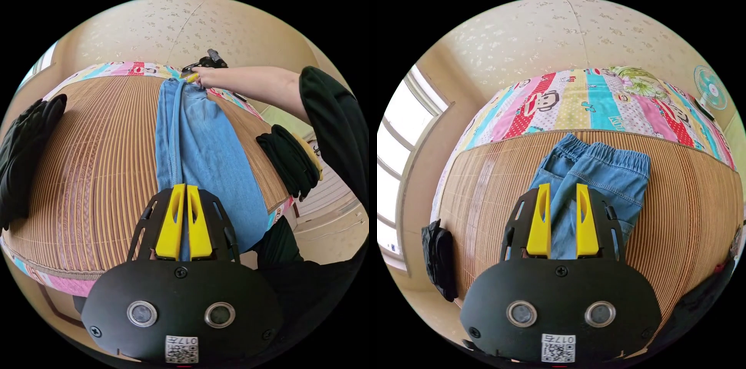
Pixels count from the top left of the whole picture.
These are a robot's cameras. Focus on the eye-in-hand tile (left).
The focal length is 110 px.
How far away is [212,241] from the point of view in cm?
6.8

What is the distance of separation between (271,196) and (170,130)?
1.174ft

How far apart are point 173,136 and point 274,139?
508 mm

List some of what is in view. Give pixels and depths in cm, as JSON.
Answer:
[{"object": "bamboo mat", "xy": [103, 146], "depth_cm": 16.2}]

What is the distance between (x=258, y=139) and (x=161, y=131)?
48.9 cm

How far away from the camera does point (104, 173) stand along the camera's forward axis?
5.68 inches

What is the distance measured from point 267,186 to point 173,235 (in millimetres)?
369

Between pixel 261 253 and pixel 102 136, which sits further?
pixel 261 253

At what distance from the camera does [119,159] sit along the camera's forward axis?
163 millimetres

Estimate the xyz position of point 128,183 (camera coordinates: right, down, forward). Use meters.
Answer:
(-0.087, -0.009, 0.152)

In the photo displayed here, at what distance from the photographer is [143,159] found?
17.7 cm

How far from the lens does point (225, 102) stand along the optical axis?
0.589 metres

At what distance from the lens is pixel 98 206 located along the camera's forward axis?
123mm

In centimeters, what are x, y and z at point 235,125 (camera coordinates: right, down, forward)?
(23.4, -30.1, 43.3)

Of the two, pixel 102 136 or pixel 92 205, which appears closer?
pixel 92 205

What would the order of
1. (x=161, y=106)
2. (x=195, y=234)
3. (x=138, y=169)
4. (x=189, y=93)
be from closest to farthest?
(x=195, y=234) → (x=138, y=169) → (x=161, y=106) → (x=189, y=93)

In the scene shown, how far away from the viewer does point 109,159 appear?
157mm

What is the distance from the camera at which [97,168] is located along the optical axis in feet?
0.470
